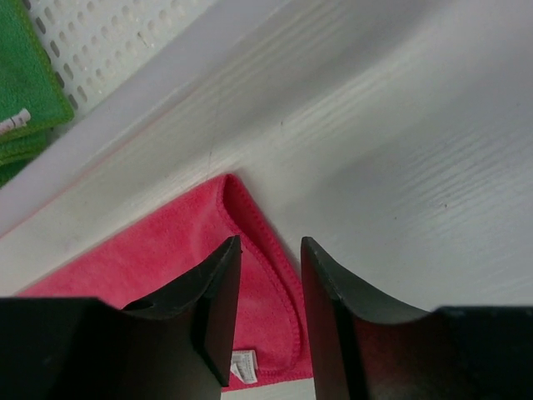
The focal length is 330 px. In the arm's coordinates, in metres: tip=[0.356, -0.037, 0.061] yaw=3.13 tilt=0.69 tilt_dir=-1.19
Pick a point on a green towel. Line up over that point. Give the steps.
Green towel: at (30, 87)
Spot straight below the gripper: (296, 215)
Gap right in the picture ≈ -0.159 m
Gap up in the picture ≈ 0.074 m
Picture right, in the arm's axes = (cos(yaw), sin(yaw)) = (cos(3.13), sin(3.13)) = (-1.000, 0.012)
Picture up, in the arm's axes = (-sin(yaw), cos(yaw)) = (-0.012, -1.000)
Move = gap right · picture right + gap up · picture up = -0.159 · (-1.000, 0.012) + 0.074 · (-0.012, -1.000) = (0.158, -0.076) m
New position = tip + move = (0.356, -0.037) + (0.158, -0.076) = (0.514, -0.113) m
Length of the move = √(0.158² + (-0.076)²) = 0.175 m
Lined up to begin with (within 0.02 m)? 0.175 ≥ 0.02, so no
